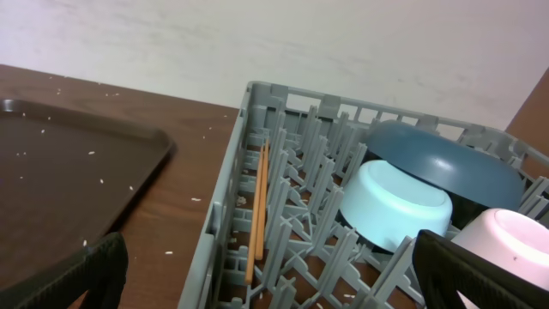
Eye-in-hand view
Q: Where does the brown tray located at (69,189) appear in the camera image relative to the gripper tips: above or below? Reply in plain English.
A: In the camera image, the brown tray located at (69,189) is above the gripper tips.
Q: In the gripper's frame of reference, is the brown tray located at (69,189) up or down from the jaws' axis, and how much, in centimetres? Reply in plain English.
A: The up/down offset of the brown tray located at (69,189) from the tool axis, in the gripper frame, is 9.9 centimetres down.
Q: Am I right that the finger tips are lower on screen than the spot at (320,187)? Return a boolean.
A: True.
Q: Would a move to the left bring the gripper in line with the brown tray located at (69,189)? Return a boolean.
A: True
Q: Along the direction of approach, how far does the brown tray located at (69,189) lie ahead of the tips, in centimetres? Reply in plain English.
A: The fingertips would come level with the brown tray located at (69,189) after a forward move of 19.9 centimetres.
